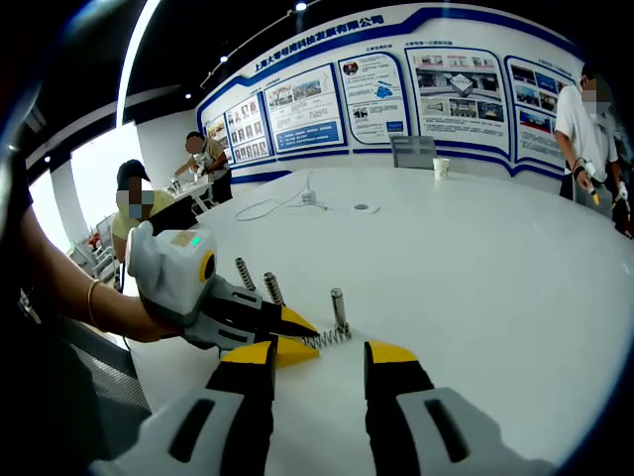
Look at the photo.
Where along the depth axis is pixel column 376, row 176, counting from the camera?

About 0.85 metres.

Where along the depth axis is the spring at pixel column 328, row 339, counting from the camera?

About 0.21 metres.

Where along the depth axis is pixel column 228, row 125, counting from the camera?

About 3.09 metres.

Where along the depth axis is pixel column 183, row 158, counting from the camera?

About 3.61 metres.

Where along the depth axis is pixel column 270, row 71, counting from the camera?

About 2.10 metres.

Where along the depth axis is pixel column 324, row 105, counting from the camera?

About 2.06 metres.

Please tell me the depth of pixel column 303, row 299 as seen from the camera.

About 0.28 metres.

